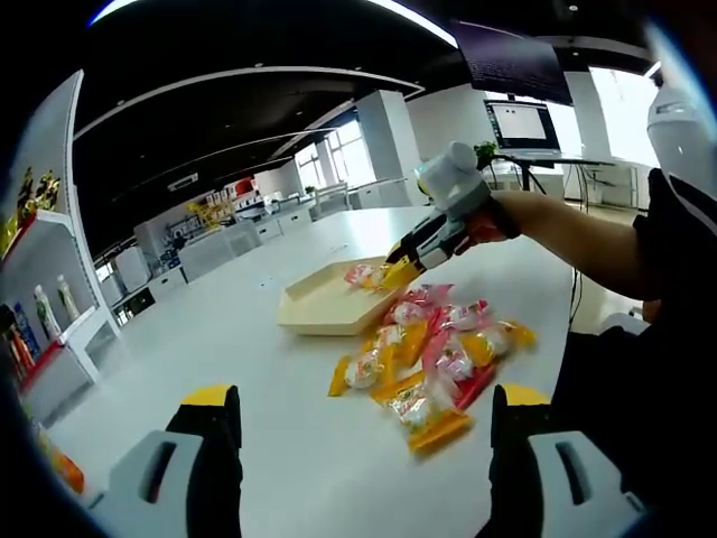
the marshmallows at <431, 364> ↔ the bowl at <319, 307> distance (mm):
221
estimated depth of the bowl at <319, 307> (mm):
371
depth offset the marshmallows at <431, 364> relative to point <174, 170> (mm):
-3634
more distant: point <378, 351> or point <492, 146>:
point <492, 146>
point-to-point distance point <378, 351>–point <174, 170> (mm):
6339
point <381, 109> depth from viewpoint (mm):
3500
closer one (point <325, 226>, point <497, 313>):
point <497, 313>
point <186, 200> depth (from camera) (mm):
4950
